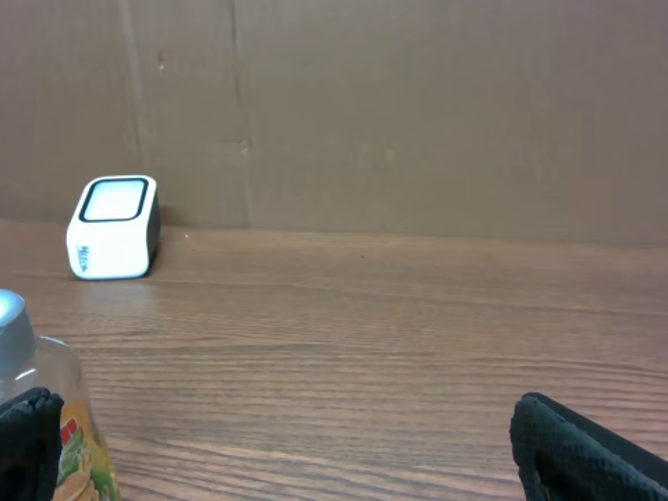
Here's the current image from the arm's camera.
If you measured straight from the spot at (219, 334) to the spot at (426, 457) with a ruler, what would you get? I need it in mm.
211 millimeters
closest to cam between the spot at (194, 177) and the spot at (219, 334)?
the spot at (219, 334)
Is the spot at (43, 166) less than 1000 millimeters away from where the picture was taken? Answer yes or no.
yes
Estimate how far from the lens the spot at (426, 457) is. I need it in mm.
307 millimeters
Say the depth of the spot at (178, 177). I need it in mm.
624 millimeters
